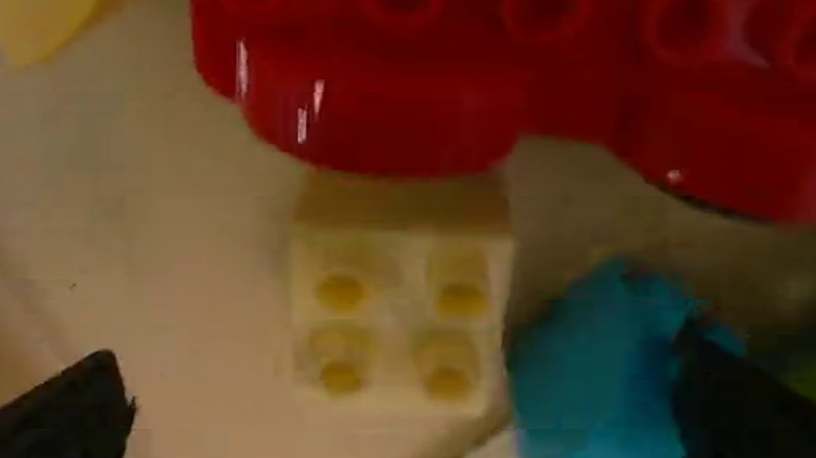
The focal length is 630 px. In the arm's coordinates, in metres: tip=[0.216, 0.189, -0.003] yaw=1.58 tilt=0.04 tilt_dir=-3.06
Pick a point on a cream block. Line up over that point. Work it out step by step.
Cream block: at (399, 314)
Where the gripper would land: (400, 363)
Error right in the picture ≈ -0.001 m
Error up in the picture ≈ 0.010 m
Picture right, in the arm's axes = (cos(yaw), sin(yaw)) = (cos(1.58), sin(1.58)) = (-0.009, 1.000)
Picture up, in the arm's axes = (-sin(yaw), cos(yaw)) = (-1.000, -0.009)
Move = error right · picture right + error up · picture up = -0.001 · (-0.009, 1.000) + 0.010 · (-1.000, -0.009) = (-0.010, -0.001) m
Goal = tip + move = (0.216, 0.189) + (-0.010, -0.001) = (0.206, 0.188) m
Distance to move = √((-0.010)² + (-0.001)²) = 0.010 m
Lined up already (within 0.02 m)? 0.010 < 0.02, so yes
